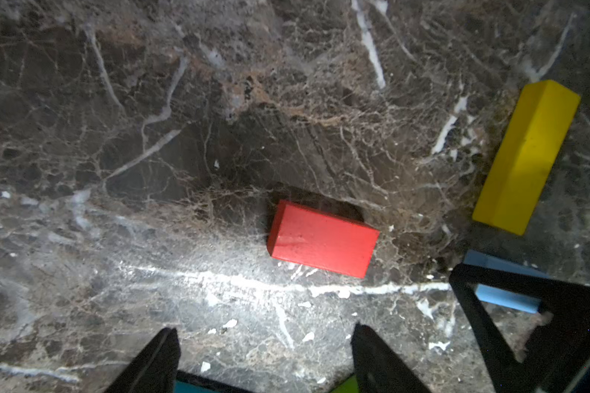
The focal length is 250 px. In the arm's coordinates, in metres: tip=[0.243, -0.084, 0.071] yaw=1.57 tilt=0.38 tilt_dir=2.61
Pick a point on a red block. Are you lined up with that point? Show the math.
Red block: pixel (322, 238)
Where the gripper would land: (242, 270)
Offset right in the picture ≈ 0.043 m
Offset up in the picture ≈ 0.021 m
Picture right, in the arm's axes = (cos(yaw), sin(yaw)) = (cos(1.57), sin(1.57)) = (0.001, 1.000)
Picture up, in the arm's axes = (-sin(yaw), cos(yaw)) = (-1.000, 0.001)
Move = offset right * picture right + offset up * picture up = 0.043 * (0.001, 1.000) + 0.021 * (-1.000, 0.001) = (-0.021, 0.043) m
Goal = tip + move = (0.243, -0.084) + (-0.021, 0.043) = (0.222, -0.041) m
Length of the move = sqrt((-0.021)^2 + 0.043^2) = 0.048 m
Lined up (within 0.02 m)? 0.048 >= 0.02, so no
